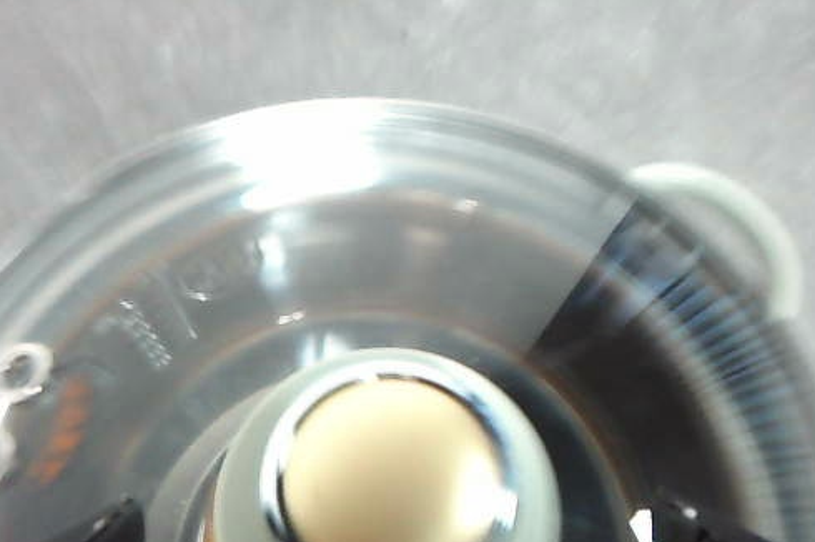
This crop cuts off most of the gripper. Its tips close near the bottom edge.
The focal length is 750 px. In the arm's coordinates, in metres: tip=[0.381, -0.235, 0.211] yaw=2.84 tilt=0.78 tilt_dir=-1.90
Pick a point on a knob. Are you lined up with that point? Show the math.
Knob: at (386, 499)
Going straight down, the gripper lands at: (397, 520)
Offset right in the picture ≈ -0.002 m
Offset up in the picture ≈ 0.004 m
Picture right, in the arm's axes = (cos(yaw), sin(yaw)) = (cos(2.84), sin(2.84)) = (-0.955, 0.297)
Picture up, in the arm's axes = (-sin(yaw), cos(yaw)) = (-0.297, -0.955)
Move = offset right × picture right + offset up × picture up = -0.002 × (-0.955, 0.297) + 0.004 × (-0.297, -0.955) = (0.001, -0.004) m
New position = tip + move = (0.381, -0.235) + (0.001, -0.004) = (0.382, -0.239) m
Distance to move = √(0.001² + (-0.004)²) = 0.004 m
Lined up (within 0.02 m)? 0.004 < 0.02, so yes
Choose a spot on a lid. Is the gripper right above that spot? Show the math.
Lid: at (353, 216)
Going straight down, the gripper lands at: (397, 520)
Offset right in the picture ≈ -0.011 m
Offset up in the picture ≈ 0.106 m
Picture right, in the arm's axes = (cos(yaw), sin(yaw)) = (cos(2.84), sin(2.84)) = (-0.955, 0.297)
Picture up, in the arm's axes = (-sin(yaw), cos(yaw)) = (-0.297, -0.955)
Move = offset right × picture right + offset up × picture up = -0.011 × (-0.955, 0.297) + 0.106 × (-0.297, -0.955) = (-0.021, -0.104) m
New position = tip + move = (0.381, -0.235) + (-0.021, -0.104) = (0.360, -0.339) m
Distance to move = √((-0.021)² + (-0.104)²) = 0.106 m
Lined up (within 0.02 m)? 0.106 ≥ 0.02, so no
